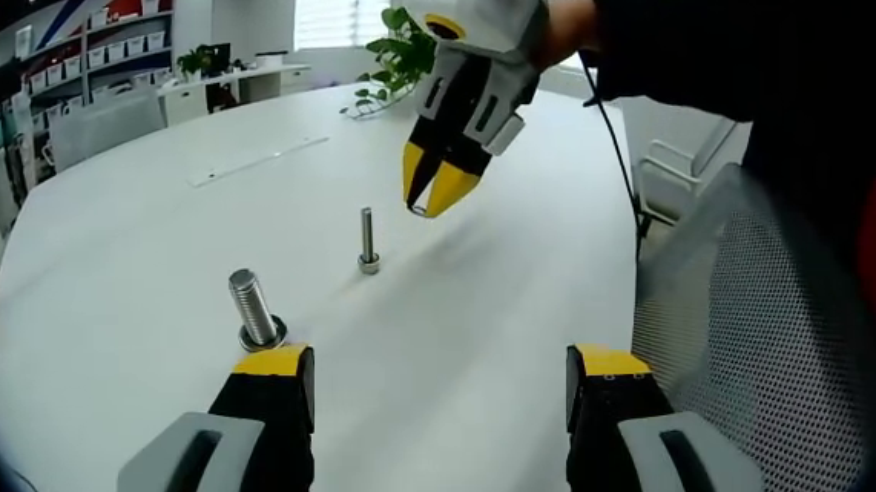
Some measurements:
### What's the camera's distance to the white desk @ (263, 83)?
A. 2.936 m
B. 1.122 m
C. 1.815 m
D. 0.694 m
A

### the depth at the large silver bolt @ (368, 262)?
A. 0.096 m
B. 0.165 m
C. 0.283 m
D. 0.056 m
C

